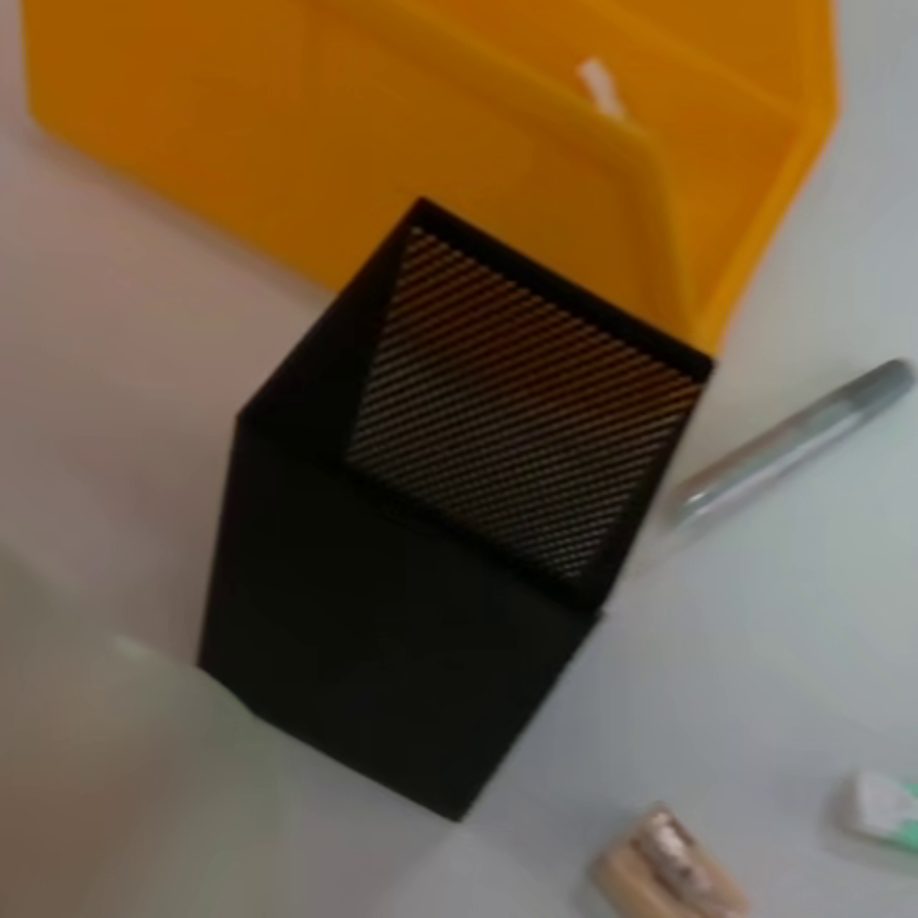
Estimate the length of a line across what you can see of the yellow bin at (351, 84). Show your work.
True span ≈ 23.4 cm
Edges: (51, 130), (828, 130)
Span in the image = 828 - 51 = 777 px
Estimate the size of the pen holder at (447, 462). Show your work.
True span ≈ 12.2 cm
Edges: (297, 735), (553, 275)
Span in the image = √((553 - 297)² + (735 - 275)²) = 526 px
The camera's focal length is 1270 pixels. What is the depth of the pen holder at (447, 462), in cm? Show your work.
Depth = focal length × true span / span in the image = 1270 × 12.2 / 526 = 29.5 cm
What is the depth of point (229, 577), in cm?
25.8
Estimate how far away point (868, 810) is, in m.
0.323
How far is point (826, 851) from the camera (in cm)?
32.6
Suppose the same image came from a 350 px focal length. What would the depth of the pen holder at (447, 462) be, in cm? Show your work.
Depth = focal length × true span / span in the image = 350 × 12.2 / 526 = 8.1 cm
